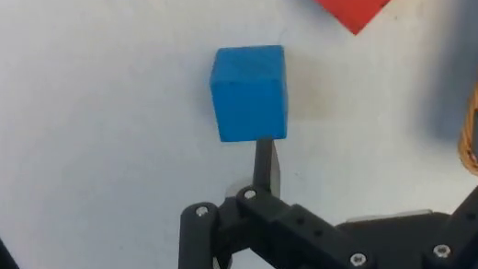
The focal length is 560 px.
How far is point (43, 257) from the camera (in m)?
0.56
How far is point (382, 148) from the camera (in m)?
0.47
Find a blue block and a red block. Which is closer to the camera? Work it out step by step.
Blue block: pixel (248, 79), depth ≈ 37.7 cm
Red block: pixel (354, 1), depth ≈ 33.9 cm
Compare the depths: 33.9 < 37.7
Closer to the camera: red block
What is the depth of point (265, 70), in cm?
38.4
